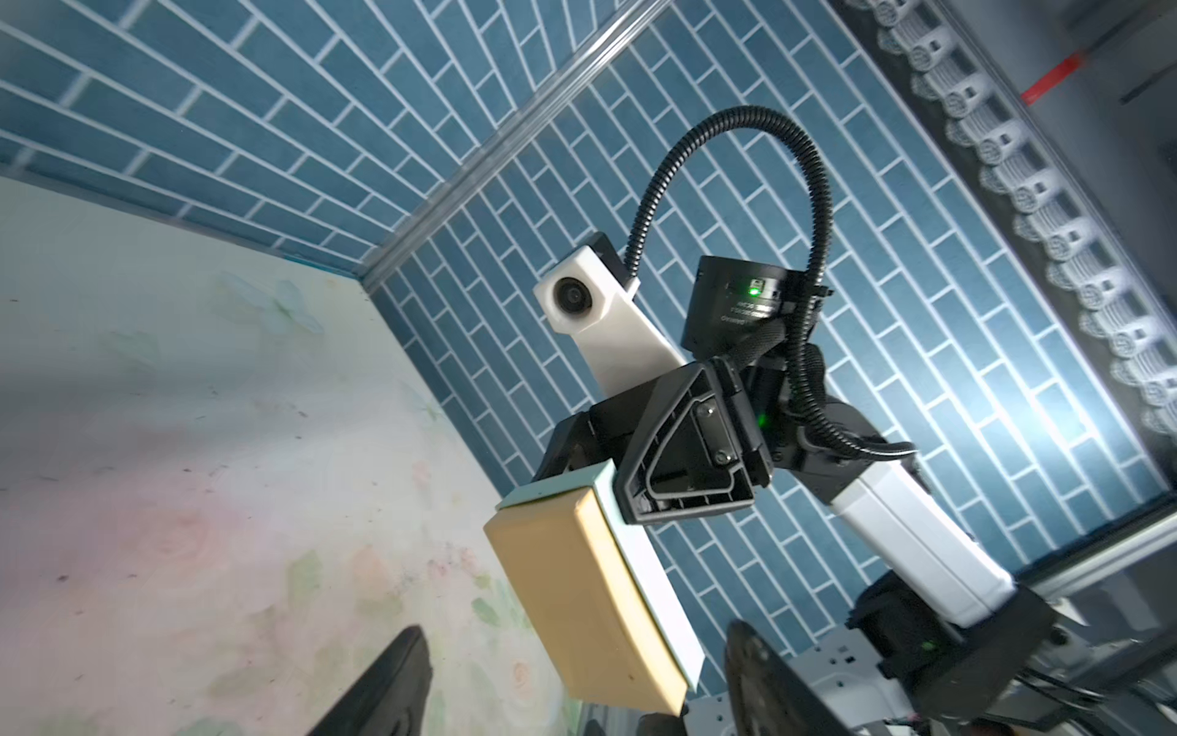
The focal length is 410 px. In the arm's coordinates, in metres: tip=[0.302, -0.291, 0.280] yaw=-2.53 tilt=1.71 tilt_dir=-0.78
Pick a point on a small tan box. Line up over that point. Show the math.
Small tan box: pixel (549, 538)
Going straight down, the gripper lands: below the image
Gap right in the image: about -0.003 m
Gap up in the image: about 0.040 m
Image right, in the arm's axes = (cos(yaw), sin(yaw)) = (cos(-2.53), sin(-2.53)) = (-0.819, -0.574)
Image up, in the arm's axes = (-sin(yaw), cos(yaw)) = (0.574, -0.819)
Move = gap right * image right + gap up * image up = -0.003 * (-0.819, -0.574) + 0.040 * (0.574, -0.819) = (0.025, -0.031) m
Goal = tip + move = (0.302, -0.291) + (0.025, -0.031) = (0.327, -0.322) m
Distance to move = sqrt(0.025^2 + (-0.031)^2) = 0.040 m
Lined up already (within 0.02 m)? 0.040 >= 0.02, so no
